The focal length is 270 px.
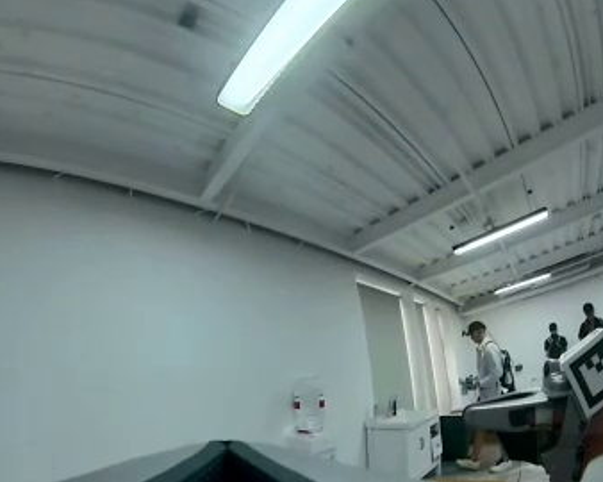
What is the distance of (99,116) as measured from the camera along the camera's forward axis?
1.437 meters

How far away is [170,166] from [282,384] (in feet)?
6.510

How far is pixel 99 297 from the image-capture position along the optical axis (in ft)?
4.399

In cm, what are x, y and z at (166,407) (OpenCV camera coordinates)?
(-79.8, 102.2, 130.5)

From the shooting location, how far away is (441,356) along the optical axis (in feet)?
16.188

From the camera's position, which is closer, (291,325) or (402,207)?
(291,325)

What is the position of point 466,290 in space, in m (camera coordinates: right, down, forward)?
(3.557, 0.876, 5.663)

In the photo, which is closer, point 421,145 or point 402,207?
point 421,145

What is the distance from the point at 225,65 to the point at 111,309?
162.5 centimetres

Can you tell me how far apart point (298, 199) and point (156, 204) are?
1.284 metres

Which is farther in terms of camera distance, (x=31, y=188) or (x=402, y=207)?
(x=402, y=207)

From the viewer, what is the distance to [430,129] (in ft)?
6.962

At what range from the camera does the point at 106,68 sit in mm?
1219

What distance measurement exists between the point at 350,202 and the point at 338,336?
1.353m

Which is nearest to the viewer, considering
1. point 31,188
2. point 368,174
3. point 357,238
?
point 31,188

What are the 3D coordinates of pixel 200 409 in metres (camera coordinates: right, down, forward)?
(-0.621, 1.101, 1.452)

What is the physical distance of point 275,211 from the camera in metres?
2.647

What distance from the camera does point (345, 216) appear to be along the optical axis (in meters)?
3.008

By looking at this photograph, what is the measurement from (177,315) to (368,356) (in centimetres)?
228.1

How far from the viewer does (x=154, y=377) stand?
134.7 centimetres

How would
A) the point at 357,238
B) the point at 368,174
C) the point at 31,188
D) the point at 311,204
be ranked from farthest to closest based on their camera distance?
the point at 357,238 > the point at 311,204 > the point at 368,174 > the point at 31,188

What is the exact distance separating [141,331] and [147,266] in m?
0.472

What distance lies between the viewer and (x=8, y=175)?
1.220 m
